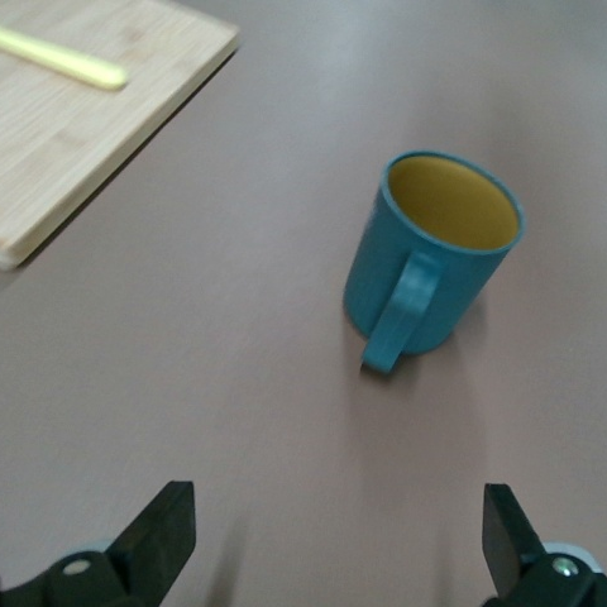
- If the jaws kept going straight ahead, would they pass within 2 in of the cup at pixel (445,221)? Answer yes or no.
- No.
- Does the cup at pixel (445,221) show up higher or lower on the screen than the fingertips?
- Higher.
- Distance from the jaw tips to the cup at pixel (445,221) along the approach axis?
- About 5.9 in.
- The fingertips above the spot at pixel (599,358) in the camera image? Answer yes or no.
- No.
